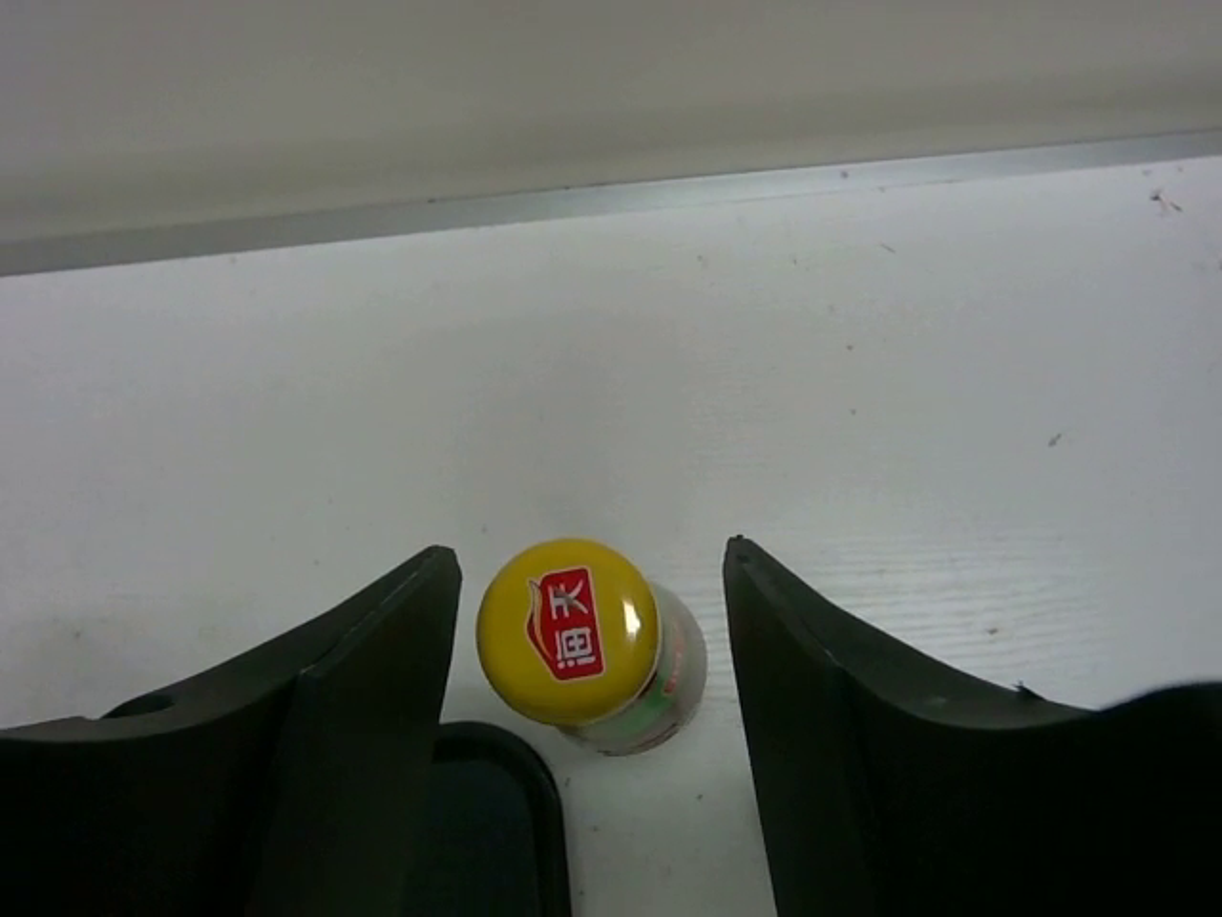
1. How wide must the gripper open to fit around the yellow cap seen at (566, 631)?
about 3.2 centimetres
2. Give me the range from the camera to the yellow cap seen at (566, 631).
about 13.1 centimetres
